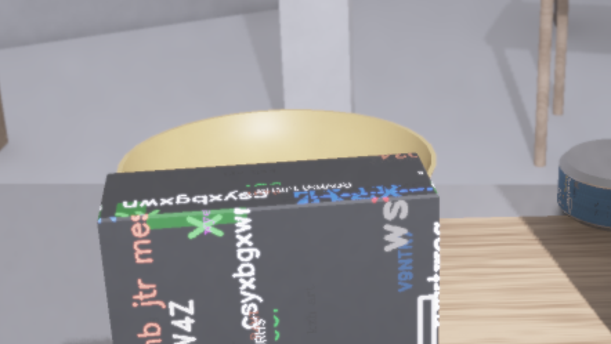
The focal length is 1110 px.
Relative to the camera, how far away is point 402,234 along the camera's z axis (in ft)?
1.05

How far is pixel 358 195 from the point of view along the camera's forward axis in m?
0.32

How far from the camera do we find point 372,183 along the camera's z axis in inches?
12.90

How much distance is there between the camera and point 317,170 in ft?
1.11

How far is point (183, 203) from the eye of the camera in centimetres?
31.9

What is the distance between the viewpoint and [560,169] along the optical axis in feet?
2.31

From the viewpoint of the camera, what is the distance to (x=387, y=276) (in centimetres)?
32.6
